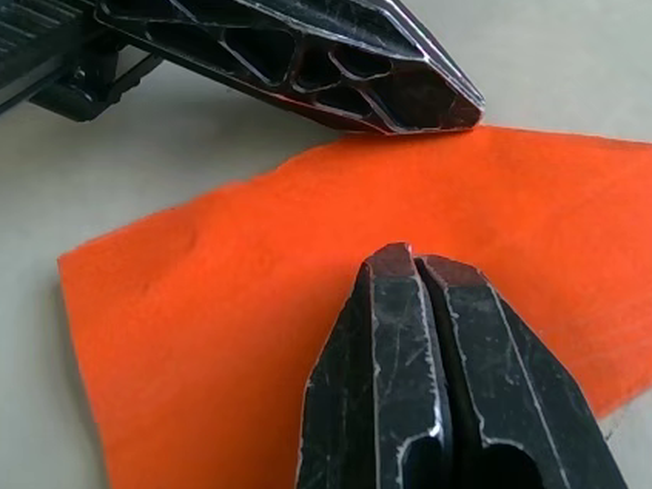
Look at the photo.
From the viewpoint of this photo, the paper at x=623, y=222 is 106 mm away.
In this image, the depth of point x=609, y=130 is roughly 123 mm.
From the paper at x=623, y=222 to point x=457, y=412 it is 63 mm.
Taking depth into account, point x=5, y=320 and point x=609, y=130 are 127 mm apart.
